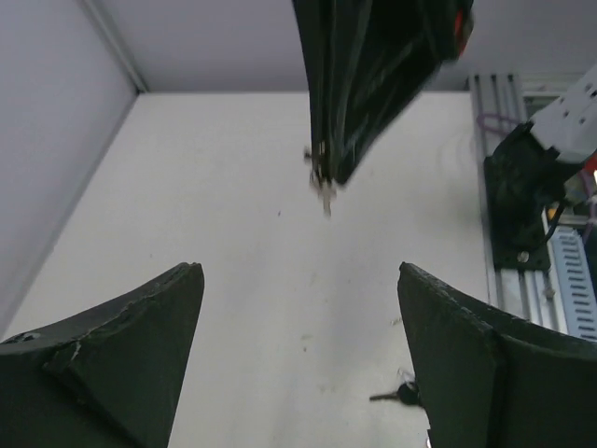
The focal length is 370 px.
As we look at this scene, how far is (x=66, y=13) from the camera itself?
2.191 feet

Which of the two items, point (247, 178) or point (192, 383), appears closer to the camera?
point (192, 383)

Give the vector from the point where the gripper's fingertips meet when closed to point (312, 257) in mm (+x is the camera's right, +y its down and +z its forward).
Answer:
(21, 26, 401)

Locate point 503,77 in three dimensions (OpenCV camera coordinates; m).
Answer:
(0.390, -0.287, 0.691)

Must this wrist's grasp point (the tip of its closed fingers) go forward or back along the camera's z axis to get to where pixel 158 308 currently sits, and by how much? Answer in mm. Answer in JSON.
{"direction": "back", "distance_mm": 45}

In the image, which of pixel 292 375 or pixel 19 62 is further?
pixel 19 62

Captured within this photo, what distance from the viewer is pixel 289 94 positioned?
74.9cm

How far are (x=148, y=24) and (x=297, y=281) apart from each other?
60.0 cm

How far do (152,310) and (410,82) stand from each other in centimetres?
15.6

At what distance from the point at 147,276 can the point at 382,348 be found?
0.370 metres

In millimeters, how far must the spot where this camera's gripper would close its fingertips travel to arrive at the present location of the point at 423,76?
116

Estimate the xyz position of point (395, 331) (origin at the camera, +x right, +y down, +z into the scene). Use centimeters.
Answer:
(12.7, 13.6, 47.7)

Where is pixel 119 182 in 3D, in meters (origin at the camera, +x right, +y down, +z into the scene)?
(-0.340, -0.086, 0.692)

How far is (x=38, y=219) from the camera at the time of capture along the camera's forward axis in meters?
0.635

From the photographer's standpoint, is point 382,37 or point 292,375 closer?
point 382,37

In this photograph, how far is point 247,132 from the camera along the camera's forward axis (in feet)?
2.327

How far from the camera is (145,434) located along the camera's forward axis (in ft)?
0.317

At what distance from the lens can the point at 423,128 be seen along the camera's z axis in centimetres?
65.0

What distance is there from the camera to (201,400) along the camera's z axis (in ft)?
1.534

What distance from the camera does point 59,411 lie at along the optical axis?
0.210 feet

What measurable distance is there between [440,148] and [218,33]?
1.577 feet

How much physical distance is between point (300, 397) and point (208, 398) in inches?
4.73

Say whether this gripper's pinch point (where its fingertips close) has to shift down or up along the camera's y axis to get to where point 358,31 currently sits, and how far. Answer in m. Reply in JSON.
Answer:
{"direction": "up", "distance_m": 0.096}

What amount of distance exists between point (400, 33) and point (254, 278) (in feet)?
1.405

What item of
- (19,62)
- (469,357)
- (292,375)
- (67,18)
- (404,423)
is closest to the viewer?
(469,357)

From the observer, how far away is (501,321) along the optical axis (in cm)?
8.5

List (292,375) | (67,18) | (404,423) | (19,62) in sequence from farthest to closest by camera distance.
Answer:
(67,18) → (19,62) → (292,375) → (404,423)
